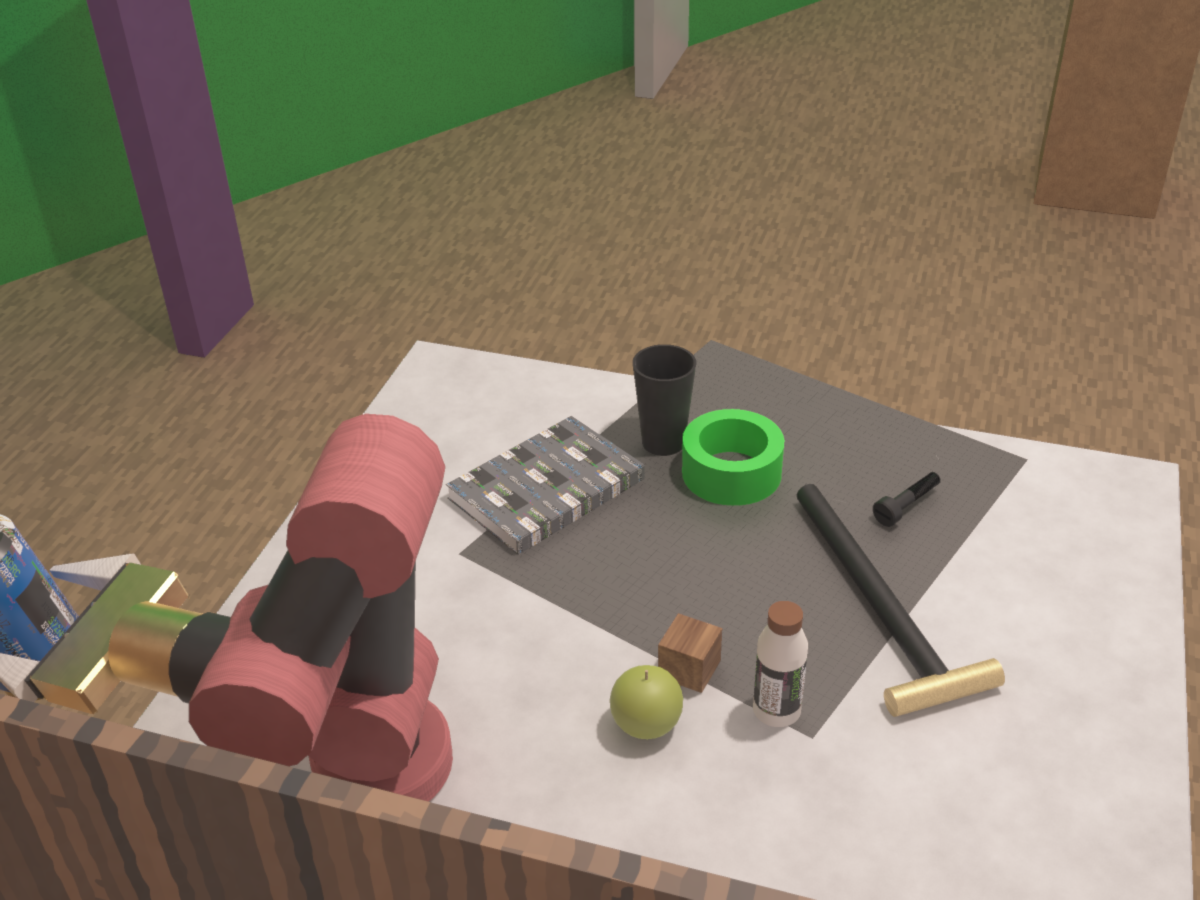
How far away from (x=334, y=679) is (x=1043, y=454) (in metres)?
0.883

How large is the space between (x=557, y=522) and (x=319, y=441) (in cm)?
162.3

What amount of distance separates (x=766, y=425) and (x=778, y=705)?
388 mm

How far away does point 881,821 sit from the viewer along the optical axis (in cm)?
114.7

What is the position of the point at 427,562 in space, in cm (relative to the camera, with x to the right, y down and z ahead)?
(-18.0, 11.7, 141.0)

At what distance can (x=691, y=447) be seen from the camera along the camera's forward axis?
1.473 m

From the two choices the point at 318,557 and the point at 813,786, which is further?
the point at 813,786

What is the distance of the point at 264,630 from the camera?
987 mm

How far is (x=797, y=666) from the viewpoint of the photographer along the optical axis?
1.183 meters

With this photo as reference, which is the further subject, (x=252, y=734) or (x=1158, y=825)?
(x=1158, y=825)

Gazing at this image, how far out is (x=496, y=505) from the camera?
4.746ft

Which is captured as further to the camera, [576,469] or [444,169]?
[444,169]

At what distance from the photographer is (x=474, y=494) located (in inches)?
57.54

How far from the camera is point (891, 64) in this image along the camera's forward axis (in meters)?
4.476

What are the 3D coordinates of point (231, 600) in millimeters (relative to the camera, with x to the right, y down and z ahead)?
(-374, 153, 1372)

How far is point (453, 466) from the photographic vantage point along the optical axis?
1.533m

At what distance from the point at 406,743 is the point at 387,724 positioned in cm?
2.5
